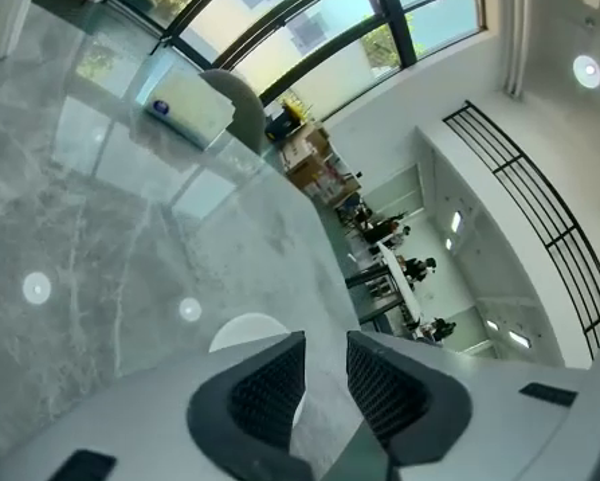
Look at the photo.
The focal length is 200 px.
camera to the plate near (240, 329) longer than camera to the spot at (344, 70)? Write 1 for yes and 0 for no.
0
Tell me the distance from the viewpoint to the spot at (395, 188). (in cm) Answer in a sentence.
Relative to the camera, the spot at (395, 188) sits at a depth of 516 cm.
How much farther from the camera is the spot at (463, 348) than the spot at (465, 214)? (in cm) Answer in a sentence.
The depth gap between the spot at (465, 214) and the farther spot at (463, 348) is 80 cm.
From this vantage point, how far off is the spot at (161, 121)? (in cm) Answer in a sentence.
The spot at (161, 121) has a depth from the camera of 29 cm.
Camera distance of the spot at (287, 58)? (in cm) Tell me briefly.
The spot at (287, 58) is at a depth of 232 cm.
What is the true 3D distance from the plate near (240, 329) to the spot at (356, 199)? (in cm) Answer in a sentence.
The 3D distance between the plate near (240, 329) and the spot at (356, 199) comes to 494 cm.
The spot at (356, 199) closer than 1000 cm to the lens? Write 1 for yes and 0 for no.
1
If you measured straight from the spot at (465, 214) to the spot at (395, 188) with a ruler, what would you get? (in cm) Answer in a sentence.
Between the spot at (465, 214) and the spot at (395, 188), the distance is 200 cm.
